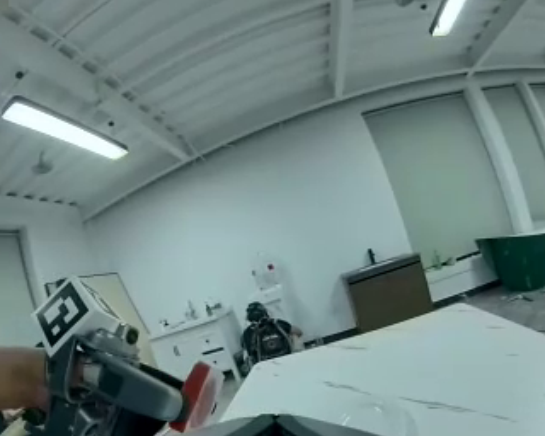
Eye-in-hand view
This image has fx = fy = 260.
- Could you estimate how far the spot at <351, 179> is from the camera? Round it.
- 3.1 m
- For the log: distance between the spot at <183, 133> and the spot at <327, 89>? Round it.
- 1.8 m
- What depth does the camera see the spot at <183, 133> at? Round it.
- 3.2 m
